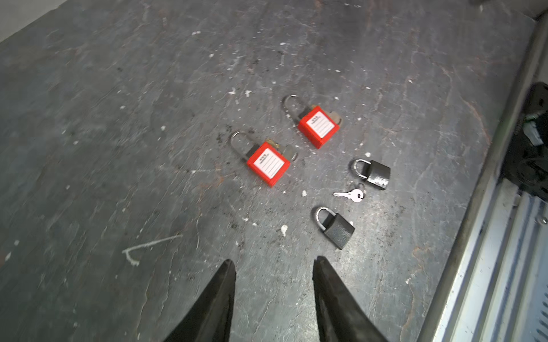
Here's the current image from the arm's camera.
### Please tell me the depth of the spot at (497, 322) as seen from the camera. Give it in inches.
9.2 inches

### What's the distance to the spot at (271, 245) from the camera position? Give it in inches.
9.5 inches

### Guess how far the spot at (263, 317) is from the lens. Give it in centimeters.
22.0 centimeters

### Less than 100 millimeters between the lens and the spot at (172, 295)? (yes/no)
No

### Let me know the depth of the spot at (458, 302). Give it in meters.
0.239 meters

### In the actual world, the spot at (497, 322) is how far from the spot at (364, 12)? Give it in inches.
18.9 inches

